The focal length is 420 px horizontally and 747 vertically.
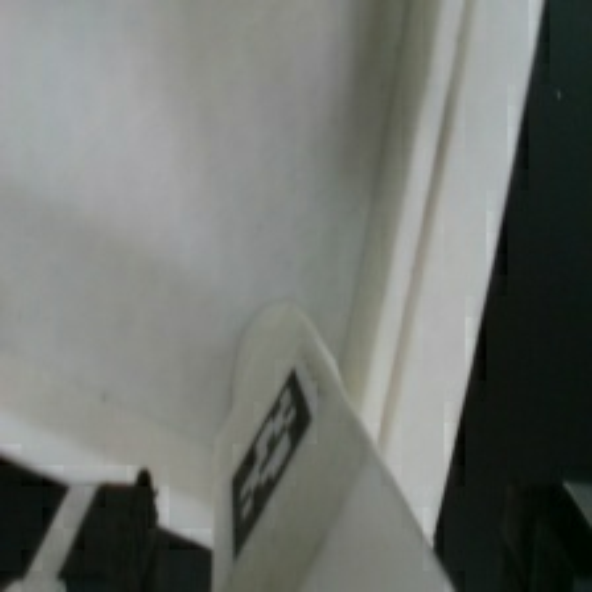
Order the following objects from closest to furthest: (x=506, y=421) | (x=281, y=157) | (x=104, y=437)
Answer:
(x=104, y=437), (x=281, y=157), (x=506, y=421)

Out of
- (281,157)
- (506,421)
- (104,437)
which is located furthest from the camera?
(506,421)

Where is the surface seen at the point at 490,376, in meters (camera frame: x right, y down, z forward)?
(0.073, 0.018, 0.160)

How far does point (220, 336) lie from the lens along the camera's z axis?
0.140m

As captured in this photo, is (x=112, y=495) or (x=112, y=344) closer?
(x=112, y=495)

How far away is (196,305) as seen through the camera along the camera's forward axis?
13.8 centimetres

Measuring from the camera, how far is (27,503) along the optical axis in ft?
0.449

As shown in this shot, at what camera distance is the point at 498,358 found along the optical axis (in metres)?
0.160

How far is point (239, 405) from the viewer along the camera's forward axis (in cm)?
11.3

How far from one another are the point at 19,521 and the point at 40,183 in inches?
2.49

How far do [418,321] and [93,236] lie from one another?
101 mm

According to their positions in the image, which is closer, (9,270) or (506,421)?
(9,270)

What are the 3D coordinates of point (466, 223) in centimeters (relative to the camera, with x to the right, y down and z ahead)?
(4.9, -1.1, 12.3)

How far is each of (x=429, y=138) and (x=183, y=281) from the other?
0.080 metres

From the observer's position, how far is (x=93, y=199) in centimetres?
13.0

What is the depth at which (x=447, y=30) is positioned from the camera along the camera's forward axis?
0.386ft

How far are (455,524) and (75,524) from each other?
5.43 inches

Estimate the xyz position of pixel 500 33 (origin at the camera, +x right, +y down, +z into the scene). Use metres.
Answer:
(0.058, -0.042, 0.121)

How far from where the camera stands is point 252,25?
0.439ft

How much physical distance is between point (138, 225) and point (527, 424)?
150mm

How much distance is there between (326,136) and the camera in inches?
5.53

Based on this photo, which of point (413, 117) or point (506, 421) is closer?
point (413, 117)

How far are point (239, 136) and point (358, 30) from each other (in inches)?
1.74
